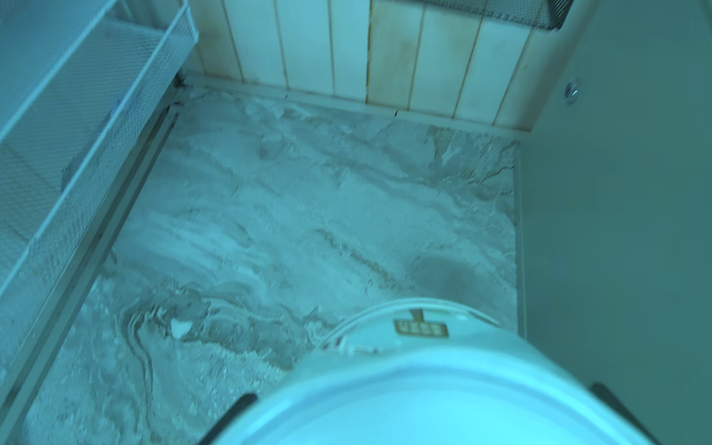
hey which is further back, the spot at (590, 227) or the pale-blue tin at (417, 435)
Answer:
spot at (590, 227)
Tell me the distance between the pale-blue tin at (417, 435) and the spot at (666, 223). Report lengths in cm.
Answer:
23.9
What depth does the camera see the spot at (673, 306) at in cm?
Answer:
21.1
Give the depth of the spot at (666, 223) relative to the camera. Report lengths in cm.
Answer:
22.2
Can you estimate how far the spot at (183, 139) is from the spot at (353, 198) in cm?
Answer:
23.7
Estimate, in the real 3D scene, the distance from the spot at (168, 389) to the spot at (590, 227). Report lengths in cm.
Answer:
41.6
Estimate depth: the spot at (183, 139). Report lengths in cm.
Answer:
56.9
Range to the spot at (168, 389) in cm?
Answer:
44.0
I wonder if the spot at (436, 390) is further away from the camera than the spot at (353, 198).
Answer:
Nope
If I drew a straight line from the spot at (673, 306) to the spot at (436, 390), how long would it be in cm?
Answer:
22.1
